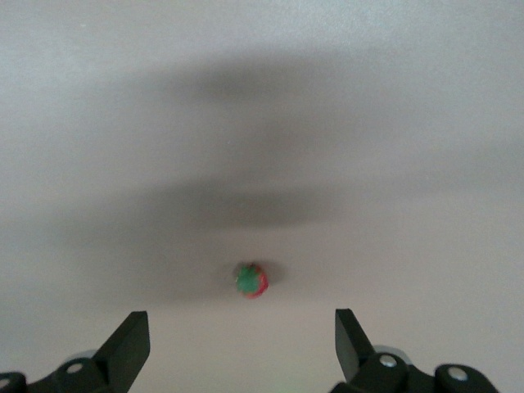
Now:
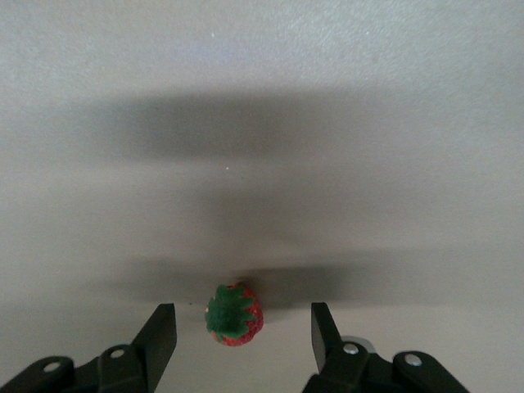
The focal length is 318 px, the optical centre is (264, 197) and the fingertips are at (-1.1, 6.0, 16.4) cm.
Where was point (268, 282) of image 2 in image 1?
[275, 263]
